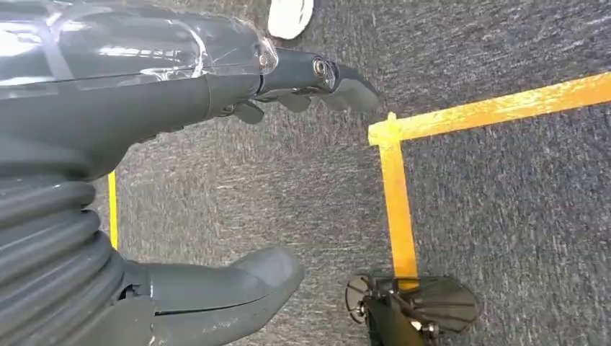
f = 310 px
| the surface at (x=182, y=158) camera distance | 33.0 inches |
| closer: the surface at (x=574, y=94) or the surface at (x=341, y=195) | the surface at (x=574, y=94) |
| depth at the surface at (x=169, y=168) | 33.9 inches |
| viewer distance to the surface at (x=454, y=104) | 21.3 inches |
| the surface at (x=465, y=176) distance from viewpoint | 20.6 inches |
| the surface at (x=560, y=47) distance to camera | 18.8 inches |
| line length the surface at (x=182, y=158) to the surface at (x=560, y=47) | 33.0 inches |
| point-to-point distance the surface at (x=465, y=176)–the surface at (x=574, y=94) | 7.7 inches |
